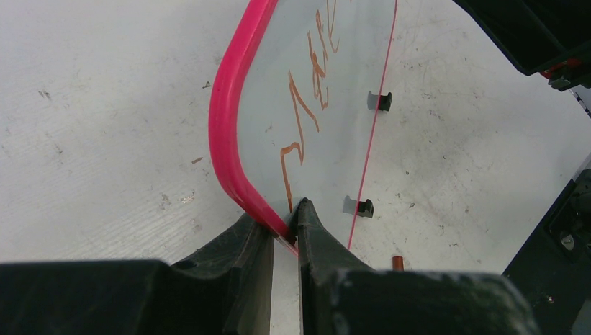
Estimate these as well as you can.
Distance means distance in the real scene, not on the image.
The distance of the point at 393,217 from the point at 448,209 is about 9.5 centimeters.
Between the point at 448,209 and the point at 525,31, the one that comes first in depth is the point at 525,31.
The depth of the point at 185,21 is 37.6 centimeters.
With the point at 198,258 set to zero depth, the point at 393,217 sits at 31.7 centimeters.
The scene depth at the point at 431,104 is 48.1 centimeters.
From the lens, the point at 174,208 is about 31.0 centimeters away.
